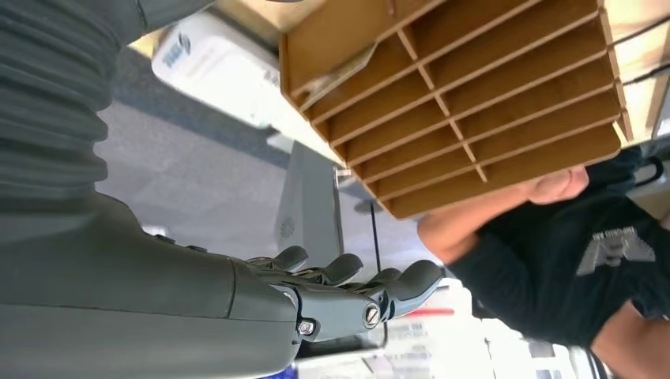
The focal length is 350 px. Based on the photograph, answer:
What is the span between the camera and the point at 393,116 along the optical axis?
0.860 ft

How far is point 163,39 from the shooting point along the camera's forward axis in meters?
0.256

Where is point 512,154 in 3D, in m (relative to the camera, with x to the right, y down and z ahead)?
(0.138, -0.027, 0.275)

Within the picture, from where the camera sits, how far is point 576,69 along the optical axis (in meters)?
0.231

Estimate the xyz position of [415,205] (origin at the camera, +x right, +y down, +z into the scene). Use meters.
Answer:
(0.077, 0.016, 0.342)

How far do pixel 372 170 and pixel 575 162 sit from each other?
0.523 feet

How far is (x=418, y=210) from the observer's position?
340 mm

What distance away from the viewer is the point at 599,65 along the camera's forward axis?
0.738 ft

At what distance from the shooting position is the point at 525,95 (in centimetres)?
24.8

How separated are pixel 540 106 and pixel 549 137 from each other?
2.9 centimetres

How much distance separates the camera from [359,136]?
0.304 metres

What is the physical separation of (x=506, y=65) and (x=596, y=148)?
100 millimetres

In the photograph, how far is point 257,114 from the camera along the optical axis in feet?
1.133

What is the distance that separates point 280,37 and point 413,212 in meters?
0.197
